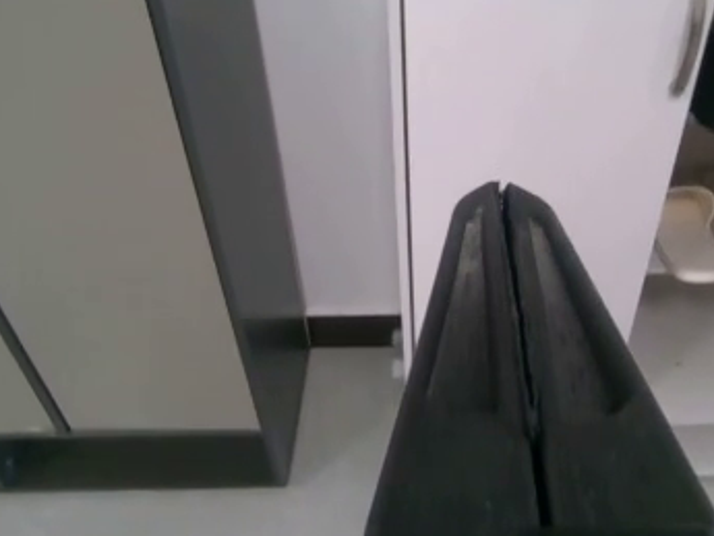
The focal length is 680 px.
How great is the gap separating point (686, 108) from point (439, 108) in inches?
8.18

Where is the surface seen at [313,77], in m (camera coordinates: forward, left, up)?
(0.848, 0.053, 0.234)

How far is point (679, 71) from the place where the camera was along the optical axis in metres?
0.516

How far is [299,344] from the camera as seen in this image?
105.9 cm

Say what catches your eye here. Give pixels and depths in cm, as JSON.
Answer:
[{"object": "closed door", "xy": [553, 63], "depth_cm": 52.6}]

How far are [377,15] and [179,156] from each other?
1.025ft

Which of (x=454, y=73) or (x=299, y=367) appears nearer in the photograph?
(x=454, y=73)

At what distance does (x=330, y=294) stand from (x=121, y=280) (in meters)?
0.414

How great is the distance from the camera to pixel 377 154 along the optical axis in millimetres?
914

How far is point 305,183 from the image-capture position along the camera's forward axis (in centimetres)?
95.5

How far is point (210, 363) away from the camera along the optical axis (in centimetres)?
80.5

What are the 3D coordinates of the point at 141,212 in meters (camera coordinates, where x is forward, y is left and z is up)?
(0.664, 0.197, 0.053)

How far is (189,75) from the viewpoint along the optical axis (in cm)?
58.7

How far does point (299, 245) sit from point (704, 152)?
1.898ft

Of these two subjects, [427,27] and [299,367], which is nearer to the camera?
[427,27]

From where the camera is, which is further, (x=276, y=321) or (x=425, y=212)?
(x=276, y=321)

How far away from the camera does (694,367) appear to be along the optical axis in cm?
88.1

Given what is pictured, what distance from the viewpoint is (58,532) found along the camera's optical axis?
3.215 ft
